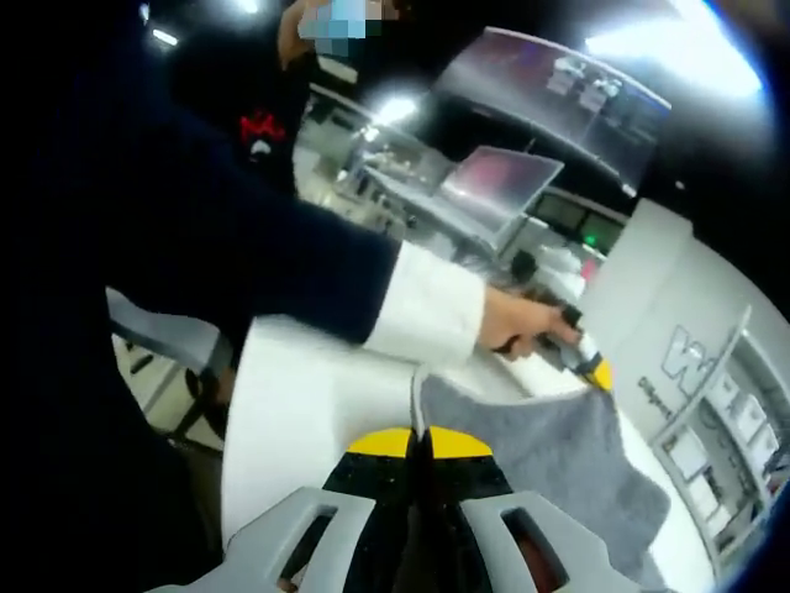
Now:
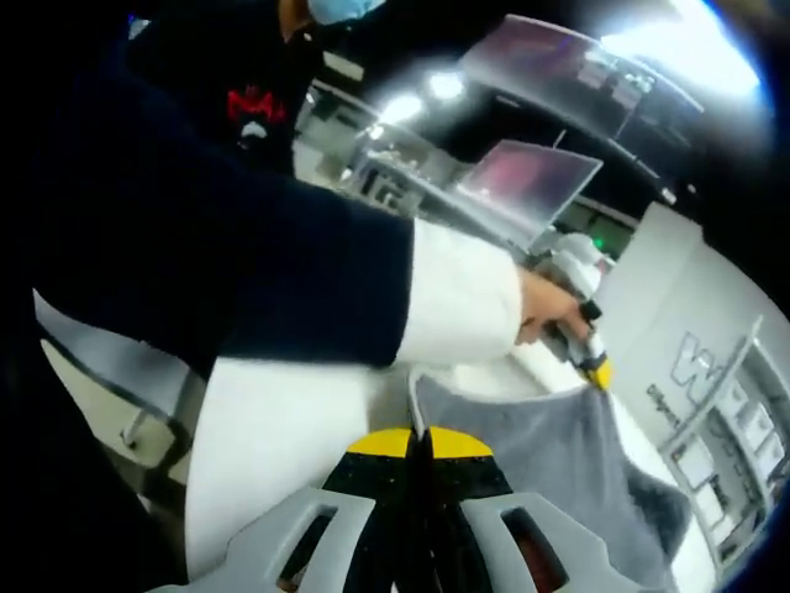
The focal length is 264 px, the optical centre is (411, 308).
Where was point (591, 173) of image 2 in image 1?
[553, 175]
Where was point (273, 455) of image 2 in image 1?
[292, 354]
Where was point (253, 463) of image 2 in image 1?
[281, 357]
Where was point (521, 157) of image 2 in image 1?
[494, 161]
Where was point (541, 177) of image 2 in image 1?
[510, 179]
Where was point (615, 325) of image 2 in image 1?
[607, 319]
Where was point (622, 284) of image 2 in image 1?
[613, 279]
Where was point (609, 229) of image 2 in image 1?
[599, 225]
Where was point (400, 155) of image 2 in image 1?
[394, 155]
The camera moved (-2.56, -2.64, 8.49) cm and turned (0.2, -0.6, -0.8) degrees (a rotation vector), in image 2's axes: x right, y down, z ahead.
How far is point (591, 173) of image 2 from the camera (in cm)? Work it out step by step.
In image 1: (553, 175)
Lens distortion: too large to triangulate
Depth ≈ 34.7 cm
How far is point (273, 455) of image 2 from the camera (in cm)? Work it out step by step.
In image 1: (292, 354)
Lens distortion: too large to triangulate
Depth ≈ 8.0 cm
